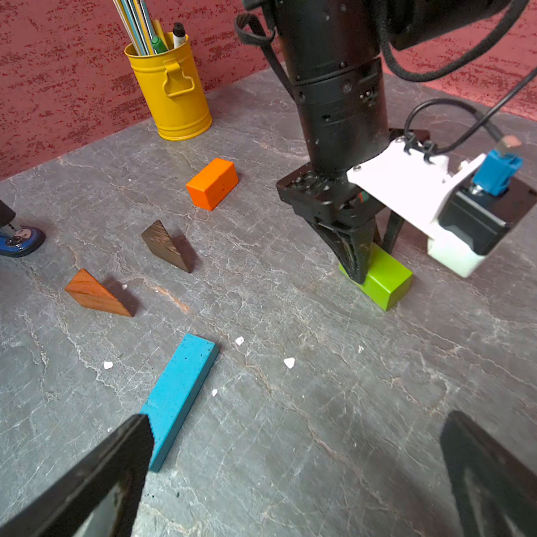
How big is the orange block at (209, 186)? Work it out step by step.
Physical size ~ 6.7 cm
Edge pixels: (194, 202), (232, 163)
Apparent size = sqrt((232 - 194)**2 + (202 - 163)**2) = 54 px
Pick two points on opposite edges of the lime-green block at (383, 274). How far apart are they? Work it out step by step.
Physical size ~ 3.8 cm
Edge pixels: (367, 295), (395, 260)
Apparent size = sqrt((395 - 367)**2 + (295 - 260)**2) = 45 px
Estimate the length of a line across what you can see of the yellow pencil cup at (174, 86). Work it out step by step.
Physical size ~ 8.6 cm
Edge pixels: (143, 96), (199, 79)
Apparent size = sqrt((199 - 143)**2 + (96 - 79)**2) = 59 px
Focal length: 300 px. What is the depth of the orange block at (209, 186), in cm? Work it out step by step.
Distance = focal length * physical size / apparent size = 300 * 6.7 / 54 = 37.2 cm
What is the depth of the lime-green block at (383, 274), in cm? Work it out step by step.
Distance = focal length * physical size / apparent size = 300 * 3.8 / 45 = 25.3 cm
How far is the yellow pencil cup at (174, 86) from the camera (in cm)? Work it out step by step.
Distance = focal length * physical size / apparent size = 300 * 8.6 / 59 = 43.7 cm
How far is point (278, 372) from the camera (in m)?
0.245
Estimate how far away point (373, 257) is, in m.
0.268
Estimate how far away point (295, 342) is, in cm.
25.9
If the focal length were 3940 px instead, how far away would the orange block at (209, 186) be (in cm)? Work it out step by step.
Distance = focal length * physical size / apparent size = 3940 * 6.7 / 54 = 488.9 cm
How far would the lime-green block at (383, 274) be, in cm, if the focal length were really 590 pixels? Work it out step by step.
Distance = focal length * physical size / apparent size = 590 * 3.8 / 45 = 49.8 cm
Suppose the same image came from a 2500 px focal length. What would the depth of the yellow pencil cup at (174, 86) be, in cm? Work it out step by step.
Distance = focal length * physical size / apparent size = 2500 * 8.6 / 59 = 364.4 cm
